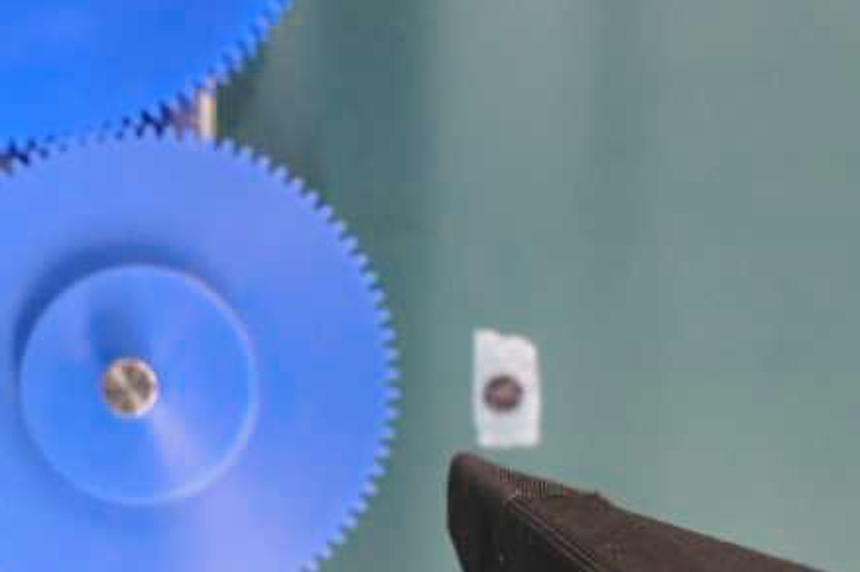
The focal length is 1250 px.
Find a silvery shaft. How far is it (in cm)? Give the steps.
Location: (132, 384)
Opposite edges: (130, 358), (130, 415)
Span in pixels = 415 - 358 = 57 px
Physical span ≈ 1.3 cm
Depth = focal length · physical span / span in pixels = 1250 · 1.3 / 57 = 28.5 cm
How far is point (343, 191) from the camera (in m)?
0.358
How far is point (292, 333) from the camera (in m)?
0.304
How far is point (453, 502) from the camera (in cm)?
16.0
